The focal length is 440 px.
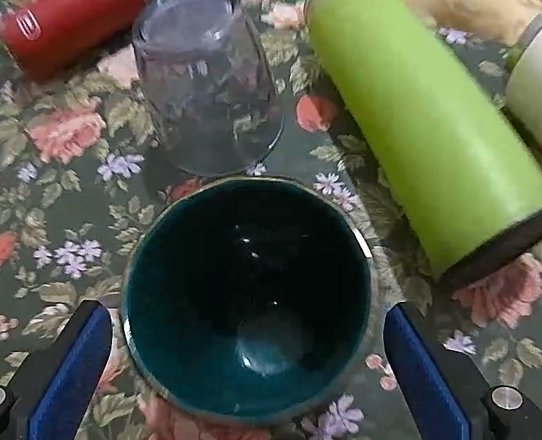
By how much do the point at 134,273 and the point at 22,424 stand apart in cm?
6.4

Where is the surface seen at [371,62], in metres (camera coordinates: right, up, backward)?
(0.049, 0.075, -0.199)

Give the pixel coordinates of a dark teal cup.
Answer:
(250, 300)

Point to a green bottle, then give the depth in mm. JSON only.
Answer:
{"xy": [428, 127], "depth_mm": 176}

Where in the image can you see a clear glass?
[204,84]

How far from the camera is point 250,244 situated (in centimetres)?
15.0

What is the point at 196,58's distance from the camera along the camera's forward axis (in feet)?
0.584

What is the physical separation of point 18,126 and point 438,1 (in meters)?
0.425

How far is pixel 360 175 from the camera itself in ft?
0.757

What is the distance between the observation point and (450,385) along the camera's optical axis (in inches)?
3.02

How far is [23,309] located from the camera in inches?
8.53

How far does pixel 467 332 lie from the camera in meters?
0.188

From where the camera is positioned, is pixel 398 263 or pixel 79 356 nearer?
pixel 79 356

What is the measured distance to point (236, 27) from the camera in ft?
0.599

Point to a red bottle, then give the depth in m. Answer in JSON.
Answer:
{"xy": [80, 17], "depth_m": 0.271}

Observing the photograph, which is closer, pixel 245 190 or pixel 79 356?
pixel 79 356

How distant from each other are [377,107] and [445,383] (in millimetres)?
148

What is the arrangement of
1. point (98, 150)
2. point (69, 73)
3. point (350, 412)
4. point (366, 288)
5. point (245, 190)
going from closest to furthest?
point (366, 288) < point (245, 190) < point (350, 412) < point (98, 150) < point (69, 73)

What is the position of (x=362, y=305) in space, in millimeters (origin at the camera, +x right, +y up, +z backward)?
(24, -23, -113)

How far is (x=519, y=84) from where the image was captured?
0.636 feet

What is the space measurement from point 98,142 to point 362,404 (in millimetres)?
219
